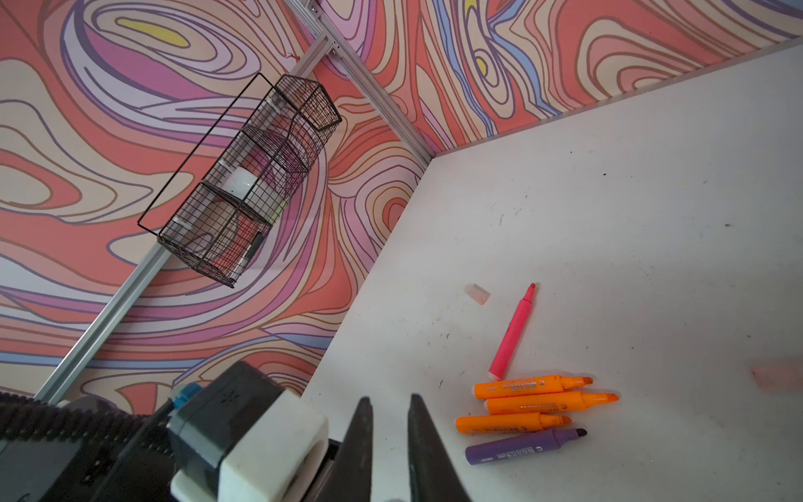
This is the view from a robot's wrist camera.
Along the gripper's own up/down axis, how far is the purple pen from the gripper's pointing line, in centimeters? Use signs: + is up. -19.3
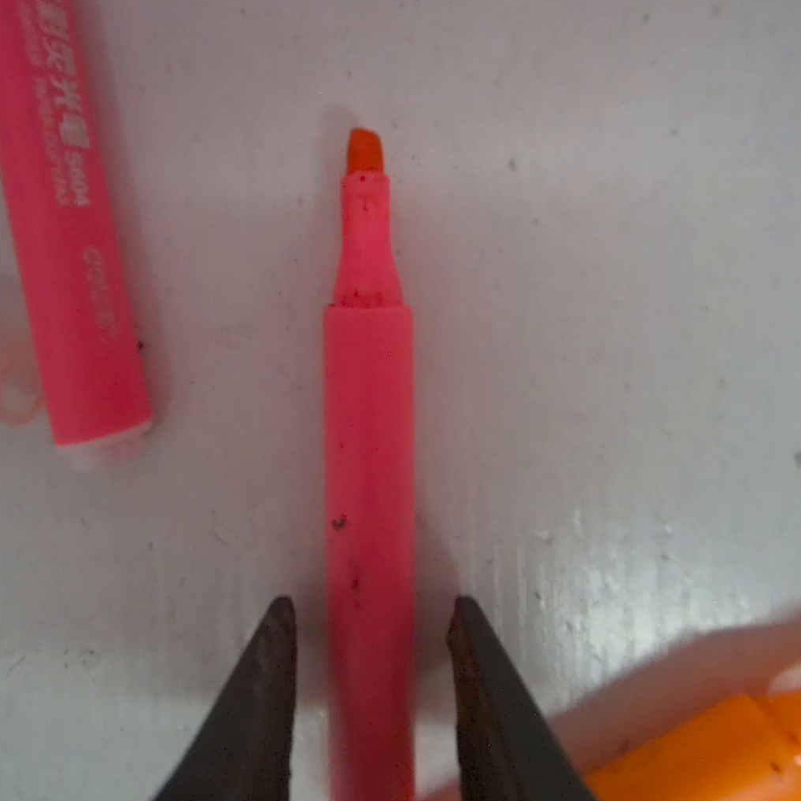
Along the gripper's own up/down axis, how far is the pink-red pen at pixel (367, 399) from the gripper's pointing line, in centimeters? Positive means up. +4.2
